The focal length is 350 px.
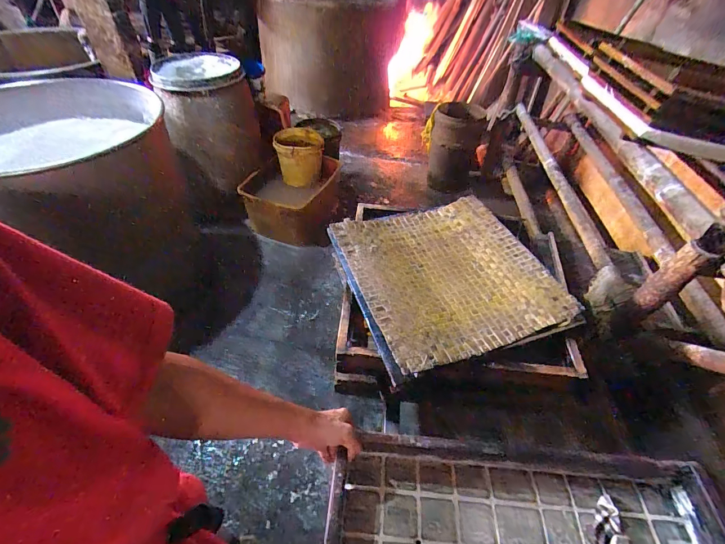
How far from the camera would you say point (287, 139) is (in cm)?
185.5

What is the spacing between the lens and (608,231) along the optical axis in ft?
6.171

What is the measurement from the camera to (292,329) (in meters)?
1.584

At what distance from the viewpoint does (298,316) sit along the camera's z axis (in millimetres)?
1646

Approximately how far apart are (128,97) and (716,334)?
89.37 inches

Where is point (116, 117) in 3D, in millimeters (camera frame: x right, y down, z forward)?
(-1004, -629, 1430)

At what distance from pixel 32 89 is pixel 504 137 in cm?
267.8

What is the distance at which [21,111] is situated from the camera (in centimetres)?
142.7

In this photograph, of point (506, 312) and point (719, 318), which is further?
point (719, 318)

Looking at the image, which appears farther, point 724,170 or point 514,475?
point 724,170

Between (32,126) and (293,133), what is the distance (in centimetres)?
107.7

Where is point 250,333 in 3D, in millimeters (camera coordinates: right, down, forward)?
(-490, 271, 1537)

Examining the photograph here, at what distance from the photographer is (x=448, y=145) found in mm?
2694

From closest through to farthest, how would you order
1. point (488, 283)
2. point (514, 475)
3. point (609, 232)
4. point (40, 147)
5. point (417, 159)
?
point (514, 475), point (488, 283), point (40, 147), point (609, 232), point (417, 159)

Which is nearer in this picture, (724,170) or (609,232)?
(724,170)

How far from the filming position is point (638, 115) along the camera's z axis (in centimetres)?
118.0

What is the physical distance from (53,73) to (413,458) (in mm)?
1887

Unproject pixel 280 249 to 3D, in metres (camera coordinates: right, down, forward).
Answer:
(-0.434, -0.120, 1.845)

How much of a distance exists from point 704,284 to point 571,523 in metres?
1.145

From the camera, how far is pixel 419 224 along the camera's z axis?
3.508ft

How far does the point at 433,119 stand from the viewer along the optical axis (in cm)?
240.0

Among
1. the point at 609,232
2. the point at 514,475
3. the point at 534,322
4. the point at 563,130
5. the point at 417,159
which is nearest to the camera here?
the point at 514,475

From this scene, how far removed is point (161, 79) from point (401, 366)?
1598 millimetres
